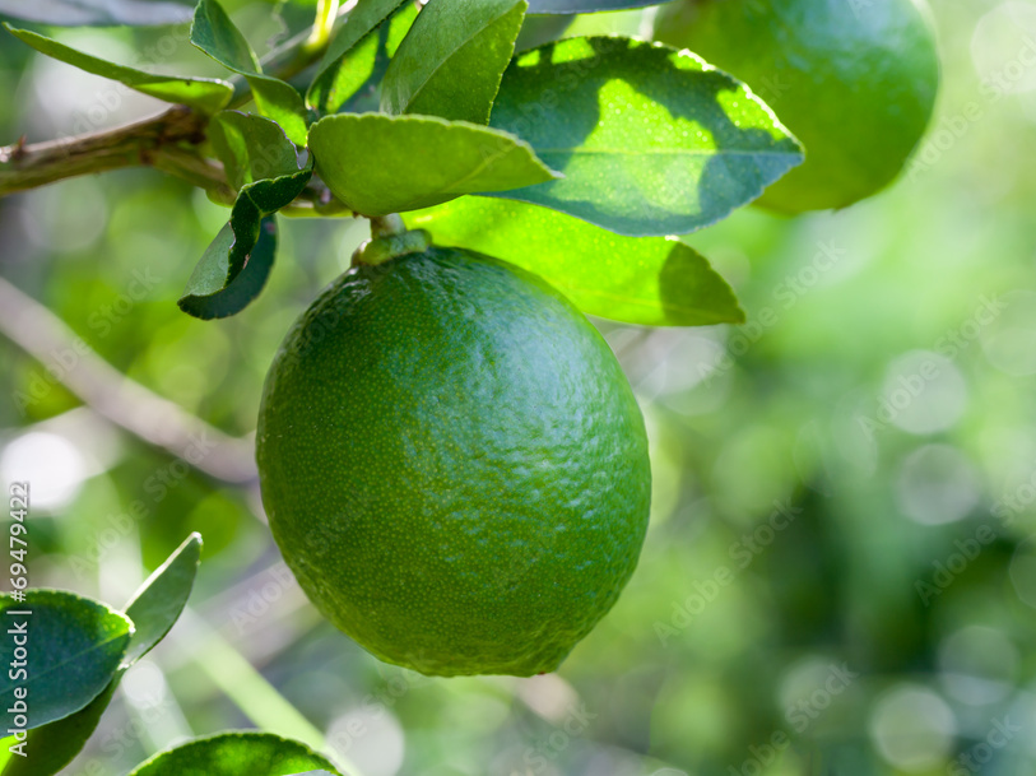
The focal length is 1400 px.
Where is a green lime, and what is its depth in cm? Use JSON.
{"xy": [455, 465], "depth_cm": 17.2}
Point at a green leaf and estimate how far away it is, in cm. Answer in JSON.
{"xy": [590, 263], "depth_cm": 20.0}
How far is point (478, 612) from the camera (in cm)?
17.6
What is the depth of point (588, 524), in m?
0.18
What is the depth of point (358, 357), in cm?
17.6
